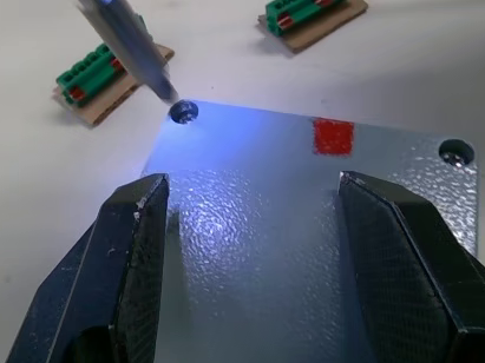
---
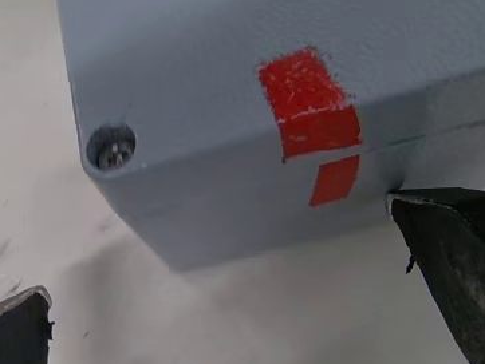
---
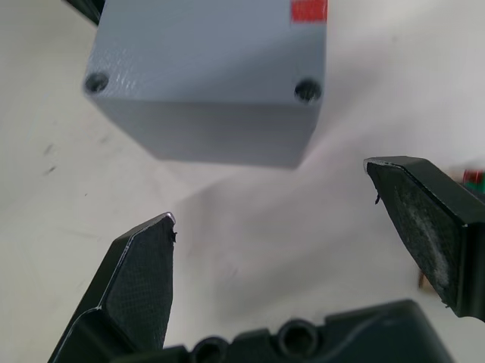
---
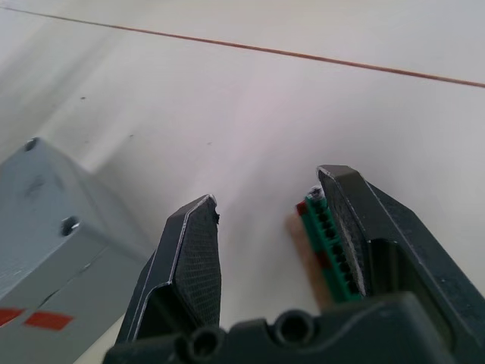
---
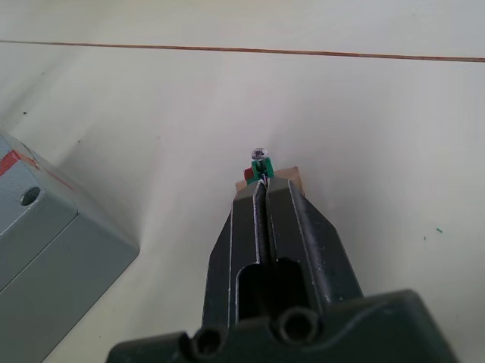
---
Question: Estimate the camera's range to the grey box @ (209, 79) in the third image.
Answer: It's 8.0 centimetres away.

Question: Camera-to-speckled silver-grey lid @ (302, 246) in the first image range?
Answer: The depth is 9.7 centimetres.

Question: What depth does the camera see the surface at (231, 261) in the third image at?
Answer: 11.7 centimetres, roughly.

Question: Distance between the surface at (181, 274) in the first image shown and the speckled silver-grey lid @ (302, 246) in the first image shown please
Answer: Best guess: 2.6 centimetres.

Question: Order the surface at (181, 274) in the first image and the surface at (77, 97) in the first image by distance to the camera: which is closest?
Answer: Should be the surface at (181, 274) in the first image.

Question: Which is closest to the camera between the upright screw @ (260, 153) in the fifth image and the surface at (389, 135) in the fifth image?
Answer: the upright screw @ (260, 153) in the fifth image

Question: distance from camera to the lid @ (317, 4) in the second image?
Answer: It's 7.8 centimetres away.

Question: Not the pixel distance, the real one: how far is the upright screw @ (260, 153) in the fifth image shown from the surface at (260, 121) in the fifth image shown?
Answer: Around 4.4 centimetres, point to point.

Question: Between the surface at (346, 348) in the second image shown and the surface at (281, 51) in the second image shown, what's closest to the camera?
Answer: The surface at (281, 51) in the second image shown is nearer the lens.

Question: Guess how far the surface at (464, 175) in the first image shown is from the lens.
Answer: The camera is 10.6 centimetres from the surface at (464, 175) in the first image shown.

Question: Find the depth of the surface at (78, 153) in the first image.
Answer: Maybe 19.2 centimetres.

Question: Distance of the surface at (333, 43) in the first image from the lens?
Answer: That's 20.8 centimetres.

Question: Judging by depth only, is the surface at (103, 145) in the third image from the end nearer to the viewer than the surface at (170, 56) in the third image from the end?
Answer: no

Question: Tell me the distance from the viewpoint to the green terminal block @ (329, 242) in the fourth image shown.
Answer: Roughly 10.6 centimetres from the viewpoint.

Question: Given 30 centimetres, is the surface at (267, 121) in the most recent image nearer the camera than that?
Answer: yes

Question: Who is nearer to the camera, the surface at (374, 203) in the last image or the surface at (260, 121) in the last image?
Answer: The surface at (374, 203) in the last image is closer.

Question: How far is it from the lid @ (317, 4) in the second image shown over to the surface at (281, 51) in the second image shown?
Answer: Somewhere around 0.9 centimetres.

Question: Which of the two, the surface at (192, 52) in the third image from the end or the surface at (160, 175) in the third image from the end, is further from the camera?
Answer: The surface at (160, 175) in the third image from the end sits farther back.

